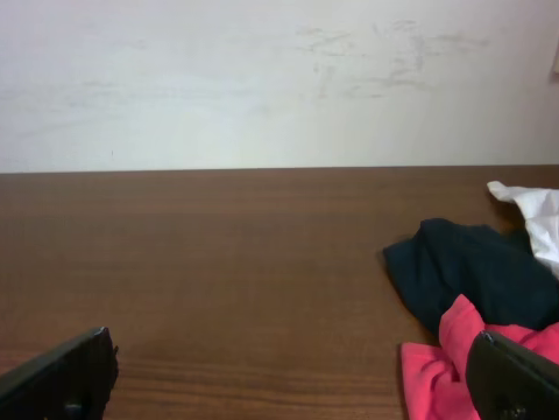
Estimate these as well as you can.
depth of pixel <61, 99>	609 mm
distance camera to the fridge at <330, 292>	not in this picture
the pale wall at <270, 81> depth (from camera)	569 mm
